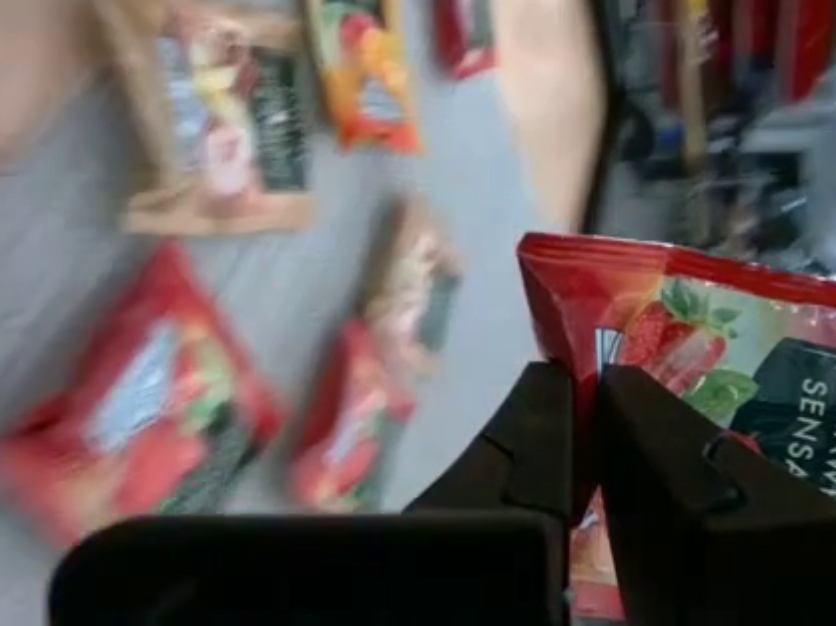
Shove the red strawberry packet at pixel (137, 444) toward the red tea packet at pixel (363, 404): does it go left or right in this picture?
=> Right
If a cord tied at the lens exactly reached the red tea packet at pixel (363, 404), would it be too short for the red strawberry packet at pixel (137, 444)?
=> No
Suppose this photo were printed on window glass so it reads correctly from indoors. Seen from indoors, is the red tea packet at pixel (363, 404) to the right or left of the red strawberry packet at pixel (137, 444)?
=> Right
